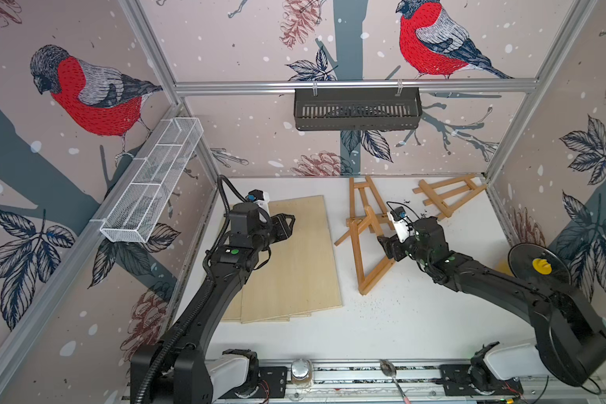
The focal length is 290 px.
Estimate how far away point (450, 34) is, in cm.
85.8
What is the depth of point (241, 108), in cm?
103.7
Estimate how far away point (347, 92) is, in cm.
93.2
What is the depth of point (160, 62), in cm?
86.0
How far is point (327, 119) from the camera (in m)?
1.06
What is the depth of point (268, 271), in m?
0.95
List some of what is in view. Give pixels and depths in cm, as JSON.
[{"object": "black hanging basket", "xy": [330, 109], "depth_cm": 107.7}, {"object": "white wire mesh basket", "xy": [134, 214], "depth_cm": 72.0}]
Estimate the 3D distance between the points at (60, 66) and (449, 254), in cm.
95.1
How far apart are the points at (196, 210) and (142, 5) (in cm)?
67.3
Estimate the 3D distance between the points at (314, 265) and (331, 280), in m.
0.08
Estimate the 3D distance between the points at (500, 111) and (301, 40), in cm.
73.9
